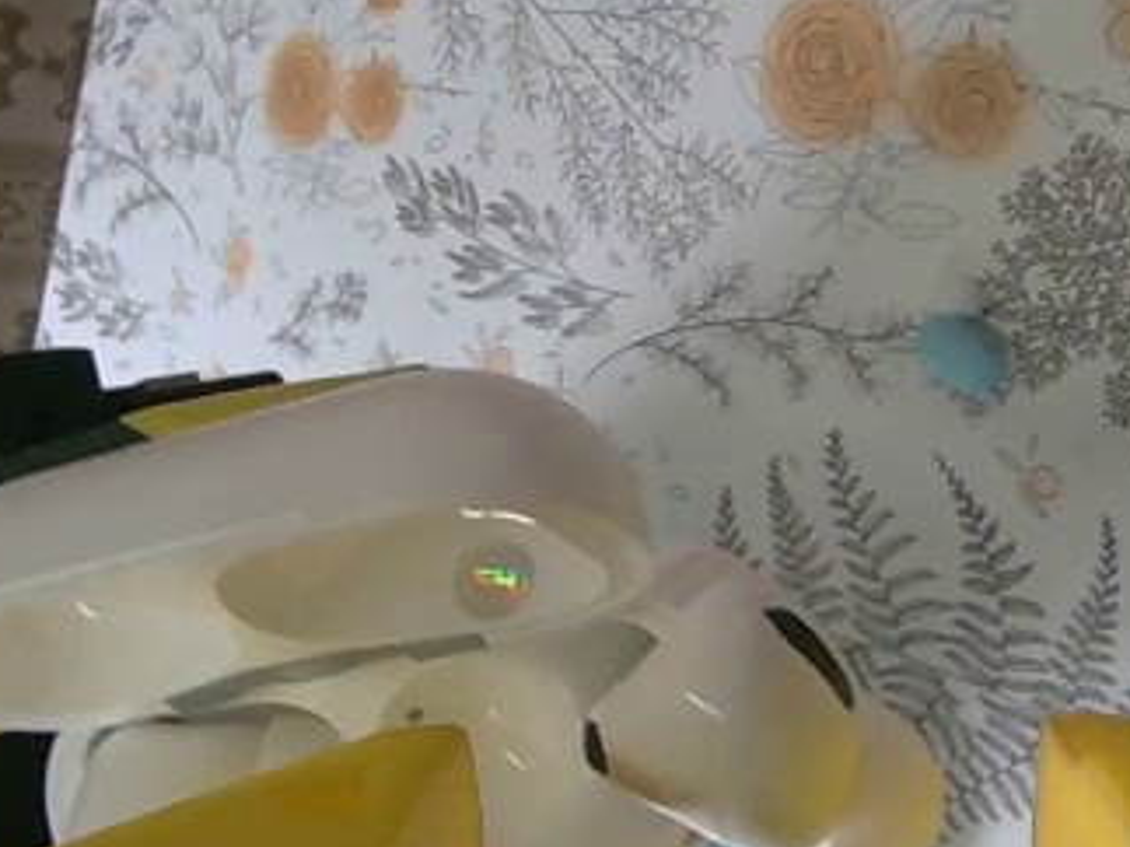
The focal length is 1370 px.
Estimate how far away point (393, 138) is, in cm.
44.6
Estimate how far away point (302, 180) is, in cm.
47.3
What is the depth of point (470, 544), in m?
0.09
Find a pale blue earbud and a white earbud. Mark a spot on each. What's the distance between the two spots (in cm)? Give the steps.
Pale blue earbud: at (963, 355), depth ≈ 31.1 cm
White earbud: at (739, 733), depth ≈ 10.1 cm
Difference across the image ≈ 5.3 cm
Depth difference = 31.1 − 10.1 = 21.0 cm
Total distance = √(difference across the image² + depth difference²) = √(5.3² + 21.0²) = 21.7 cm
